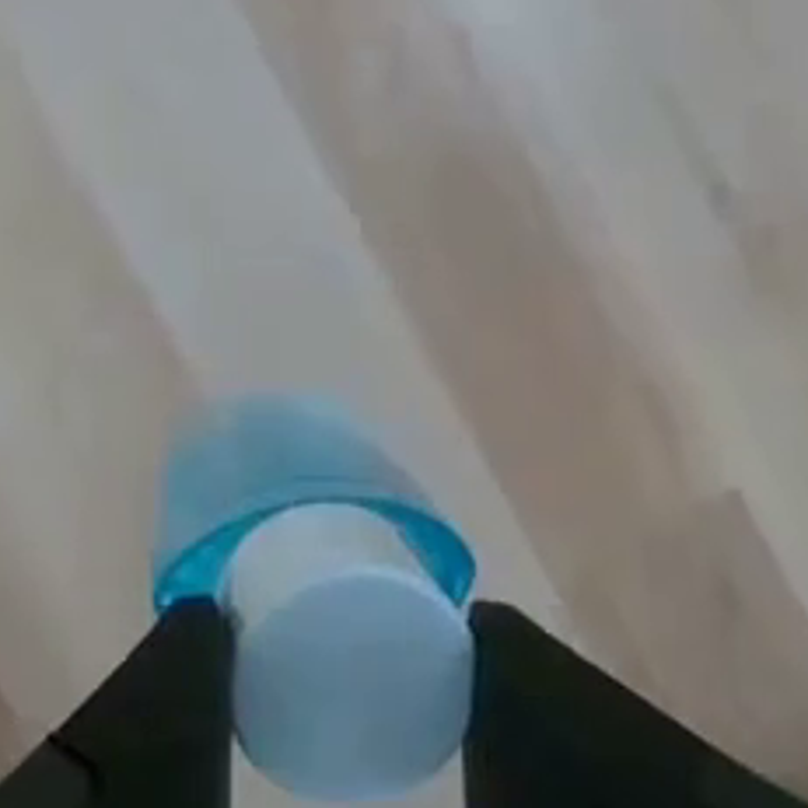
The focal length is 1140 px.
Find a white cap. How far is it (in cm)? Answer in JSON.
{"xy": [351, 627], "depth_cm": 9.5}
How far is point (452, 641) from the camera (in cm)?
9.5
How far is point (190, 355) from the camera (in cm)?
23.1
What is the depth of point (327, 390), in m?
0.231
